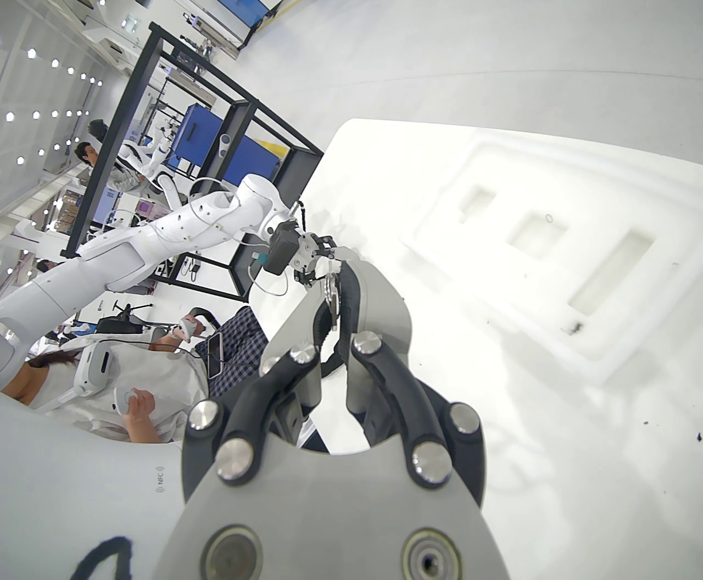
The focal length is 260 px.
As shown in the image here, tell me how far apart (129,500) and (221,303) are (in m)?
2.143

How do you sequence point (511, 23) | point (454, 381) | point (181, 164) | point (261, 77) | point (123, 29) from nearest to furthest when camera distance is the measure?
1. point (454, 381)
2. point (511, 23)
3. point (181, 164)
4. point (261, 77)
5. point (123, 29)

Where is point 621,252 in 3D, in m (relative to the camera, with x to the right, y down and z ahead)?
(0.286, -0.028, 0.243)

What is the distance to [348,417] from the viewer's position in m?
0.447

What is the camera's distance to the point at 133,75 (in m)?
0.709

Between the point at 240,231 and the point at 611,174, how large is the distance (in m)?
0.555

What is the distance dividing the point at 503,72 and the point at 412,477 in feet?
5.072

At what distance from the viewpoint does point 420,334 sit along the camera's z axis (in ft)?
1.321

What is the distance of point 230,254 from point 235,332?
171.8cm

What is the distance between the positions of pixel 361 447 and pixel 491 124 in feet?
4.140

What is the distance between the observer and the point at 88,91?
4124mm

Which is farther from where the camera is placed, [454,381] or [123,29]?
[123,29]

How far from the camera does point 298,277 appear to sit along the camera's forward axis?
525 millimetres

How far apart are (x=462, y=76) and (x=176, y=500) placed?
176.4 cm

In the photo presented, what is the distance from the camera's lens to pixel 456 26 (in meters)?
1.318

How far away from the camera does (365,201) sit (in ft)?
1.860

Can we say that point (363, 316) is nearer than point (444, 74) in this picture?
Yes

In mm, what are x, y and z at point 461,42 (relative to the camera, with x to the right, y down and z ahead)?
(626, -1240, 1270)

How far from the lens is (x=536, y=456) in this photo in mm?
268

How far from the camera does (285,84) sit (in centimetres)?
280.4

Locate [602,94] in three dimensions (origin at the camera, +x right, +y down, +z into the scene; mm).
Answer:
(890, -631, 784)

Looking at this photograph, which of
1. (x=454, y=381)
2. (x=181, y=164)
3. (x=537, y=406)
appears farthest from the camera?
(x=181, y=164)

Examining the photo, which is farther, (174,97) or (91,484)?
(174,97)
